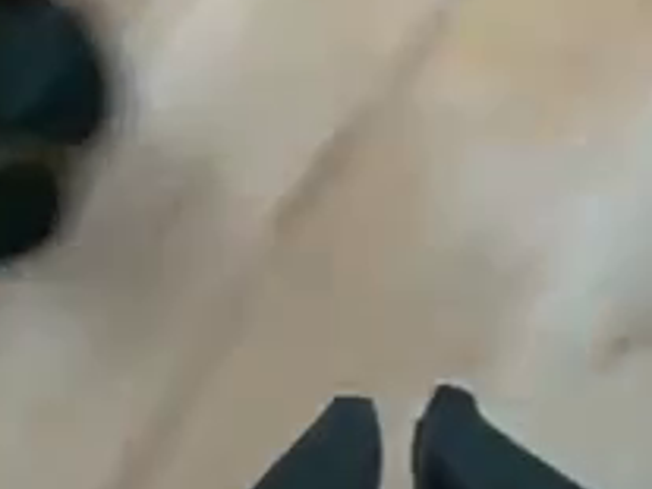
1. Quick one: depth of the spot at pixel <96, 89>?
19.4 cm
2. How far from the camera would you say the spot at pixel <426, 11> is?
20.9 cm
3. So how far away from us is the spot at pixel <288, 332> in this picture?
19.0 cm
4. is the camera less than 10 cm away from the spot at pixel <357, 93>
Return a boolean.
false
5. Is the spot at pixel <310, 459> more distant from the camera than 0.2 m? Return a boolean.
false
